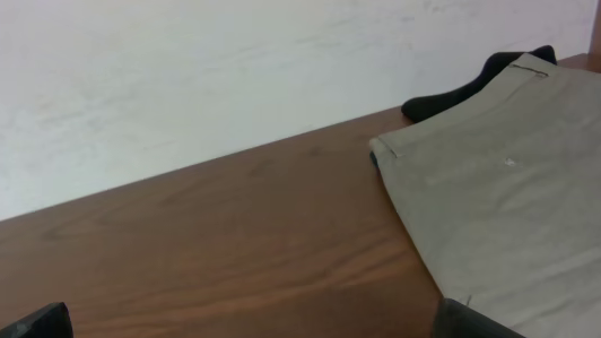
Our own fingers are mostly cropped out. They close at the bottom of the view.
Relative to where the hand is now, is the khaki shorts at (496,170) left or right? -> Going by the photo, right.
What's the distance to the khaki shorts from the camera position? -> 12.8 inches, roughly.
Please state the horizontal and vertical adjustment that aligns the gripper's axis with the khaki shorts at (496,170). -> It's 8.7 inches right and 1.6 inches down in the gripper's frame.
